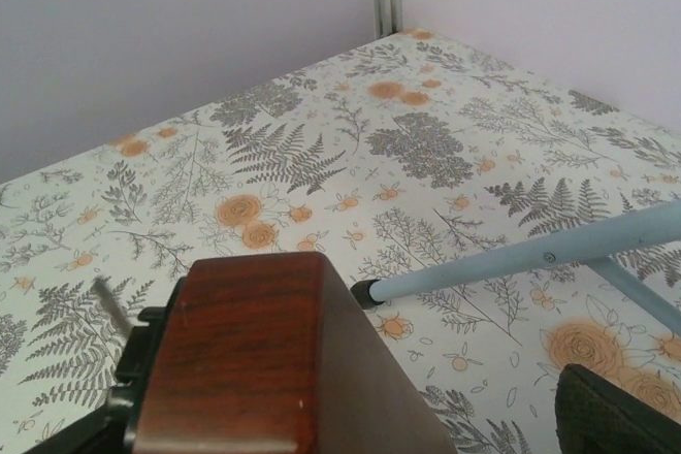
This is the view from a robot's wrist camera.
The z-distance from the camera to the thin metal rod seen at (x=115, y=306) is 0.314 metres.
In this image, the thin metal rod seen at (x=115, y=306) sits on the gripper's left.
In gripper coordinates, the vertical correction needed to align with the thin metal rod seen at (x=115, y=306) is 0.108 metres down.
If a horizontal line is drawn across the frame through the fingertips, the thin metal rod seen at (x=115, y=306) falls above it.
